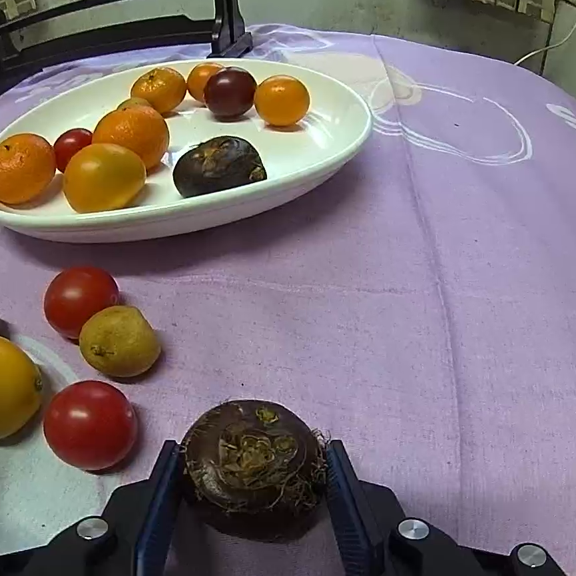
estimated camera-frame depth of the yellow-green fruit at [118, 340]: 133mm.
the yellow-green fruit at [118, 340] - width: 25mm.
